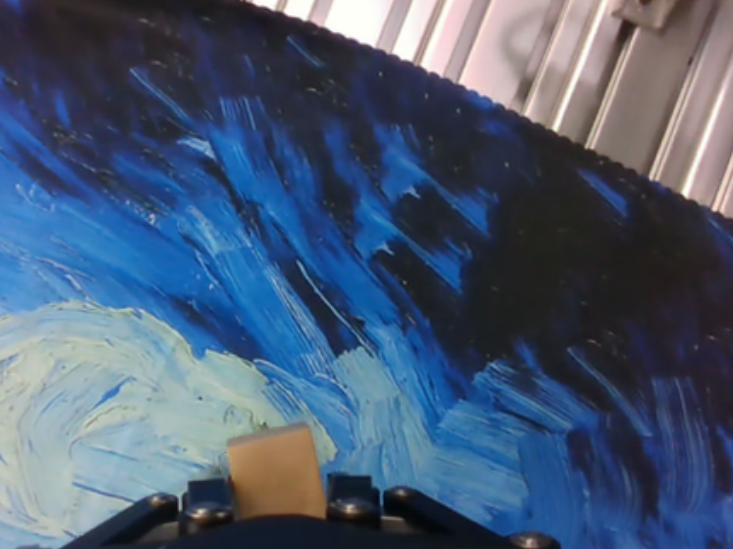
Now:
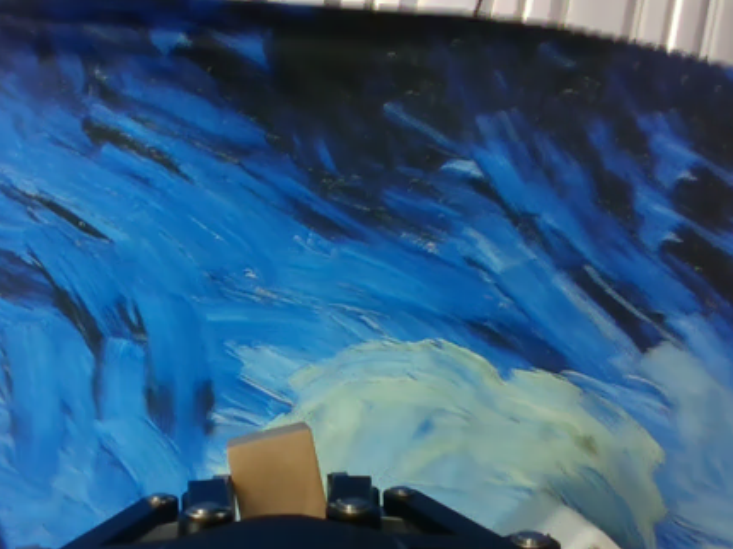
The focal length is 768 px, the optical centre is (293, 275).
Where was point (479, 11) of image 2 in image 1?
[243, 0]
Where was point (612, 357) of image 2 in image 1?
[306, 353]
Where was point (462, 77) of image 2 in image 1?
[211, 57]
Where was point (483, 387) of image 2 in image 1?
[175, 363]
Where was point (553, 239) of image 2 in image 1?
[271, 231]
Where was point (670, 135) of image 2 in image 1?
[404, 150]
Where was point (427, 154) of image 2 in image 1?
[164, 126]
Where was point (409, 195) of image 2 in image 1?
[138, 163]
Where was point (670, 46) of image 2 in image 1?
[420, 64]
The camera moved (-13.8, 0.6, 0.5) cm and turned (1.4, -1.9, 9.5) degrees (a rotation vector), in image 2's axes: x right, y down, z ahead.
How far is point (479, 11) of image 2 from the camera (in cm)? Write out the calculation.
In image 1: (243, 0)
Lens distortion: small
Without the rotation = (243, 0) rotated by (-1.4, 1.9, -9.5) degrees = (226, 31)
Parallax in x = 226 - 479 = -253 px
Pixels from centre = 226 - 293 = -67 px
Depth = (focal length · move right - pixels from centre · move ahead) / parallax = (768 · (-13.8) - (-67) · 0.5) / (-253) = (-10598.4 - (-33.5)) / (-253) = -10564.9 / (-253) = 41.8 cm
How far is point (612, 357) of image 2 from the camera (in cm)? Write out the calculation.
In image 1: (306, 353)
Lens distortion: small
Without the rotation = (306, 353) rotated by (-1.4, 1.9, -9.5) degrees = (346, 367)
Parallax in x = 346 - 612 = -266 px
Pixels from centre = 346 - 293 = 53 px
Depth = (focal length · move right - pixels from centre · move ahead) / parallax = (768 · (-13.8) - 53 · 0.5) / (-266) = (-10598.4 - 26.5) / (-266) = -10624.9 / (-266) = 39.9 cm
